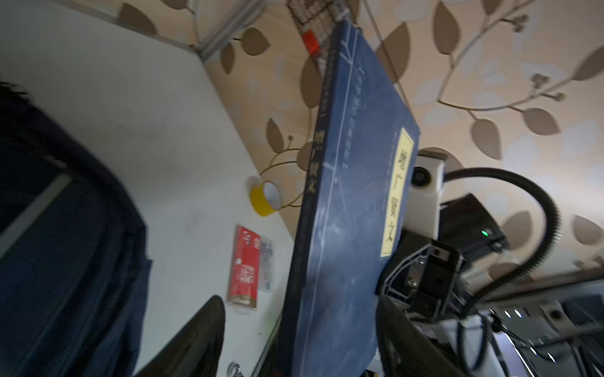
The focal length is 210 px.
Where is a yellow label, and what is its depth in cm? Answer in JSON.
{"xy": [405, 142], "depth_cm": 16.9}
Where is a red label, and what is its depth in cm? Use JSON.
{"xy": [246, 261], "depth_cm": 48.3}
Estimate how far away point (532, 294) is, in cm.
54.5
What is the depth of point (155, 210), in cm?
36.0
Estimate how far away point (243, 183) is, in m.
0.586
